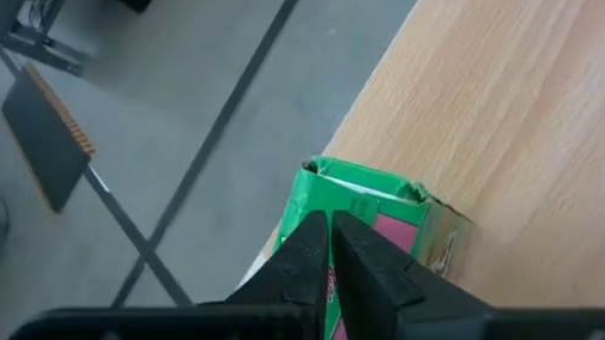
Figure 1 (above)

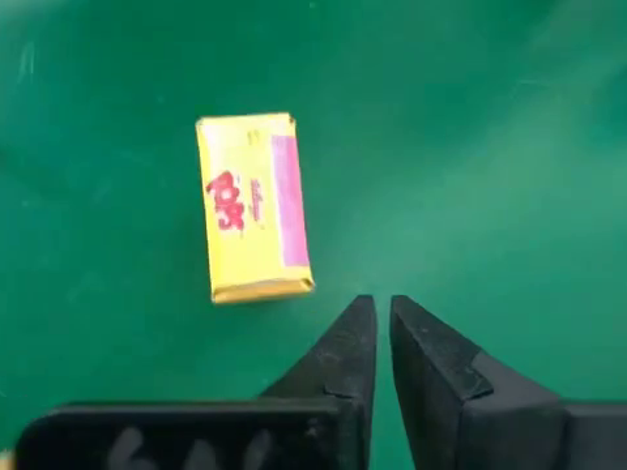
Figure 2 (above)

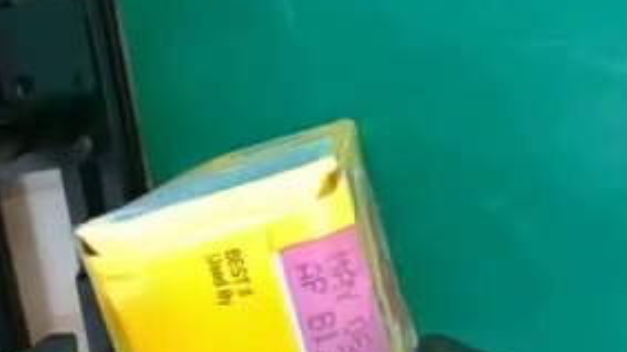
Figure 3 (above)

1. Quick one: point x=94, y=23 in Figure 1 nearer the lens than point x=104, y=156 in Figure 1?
No.
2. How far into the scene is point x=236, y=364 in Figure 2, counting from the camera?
0.9 ft.
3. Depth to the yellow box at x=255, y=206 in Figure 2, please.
0.5 ft.
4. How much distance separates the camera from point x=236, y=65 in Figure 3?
0.7 ft.
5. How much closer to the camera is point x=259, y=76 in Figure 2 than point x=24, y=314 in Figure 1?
6.5 ft.
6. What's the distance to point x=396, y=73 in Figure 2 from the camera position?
1.1 ft.
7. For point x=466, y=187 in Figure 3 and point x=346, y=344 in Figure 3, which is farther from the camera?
Point x=466, y=187 in Figure 3.
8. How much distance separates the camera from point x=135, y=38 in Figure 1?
7.4 ft.
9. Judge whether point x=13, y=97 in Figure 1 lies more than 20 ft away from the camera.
No.
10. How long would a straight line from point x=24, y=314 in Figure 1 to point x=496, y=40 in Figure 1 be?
9.4 ft.
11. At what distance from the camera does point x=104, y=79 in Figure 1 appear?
7.6 ft.
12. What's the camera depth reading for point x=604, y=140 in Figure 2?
1.1 ft.
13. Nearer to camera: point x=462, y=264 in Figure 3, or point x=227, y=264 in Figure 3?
Point x=227, y=264 in Figure 3.
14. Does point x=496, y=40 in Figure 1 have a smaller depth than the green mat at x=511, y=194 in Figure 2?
Yes.
